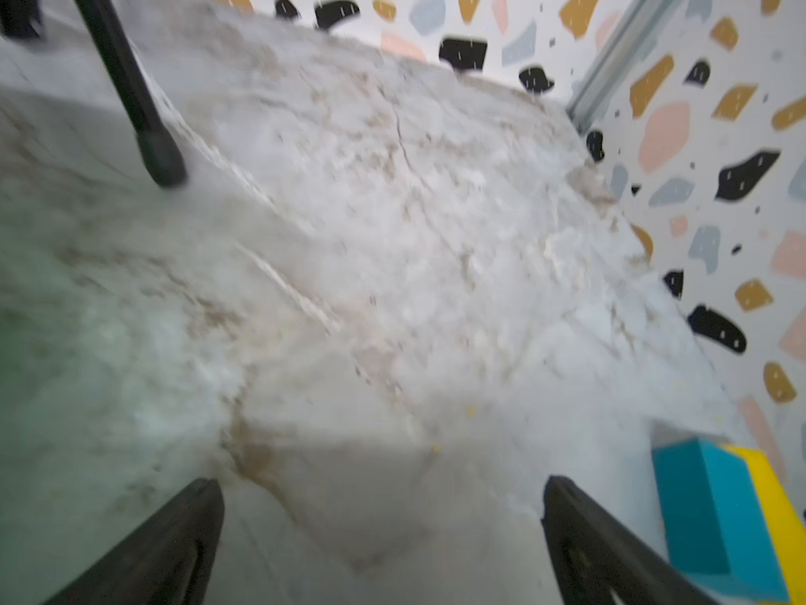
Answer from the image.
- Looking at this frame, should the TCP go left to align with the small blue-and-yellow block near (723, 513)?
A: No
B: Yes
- A
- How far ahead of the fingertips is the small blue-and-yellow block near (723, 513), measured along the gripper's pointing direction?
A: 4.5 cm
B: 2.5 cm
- B
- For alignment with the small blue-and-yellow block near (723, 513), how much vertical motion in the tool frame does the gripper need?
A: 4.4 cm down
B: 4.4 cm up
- A
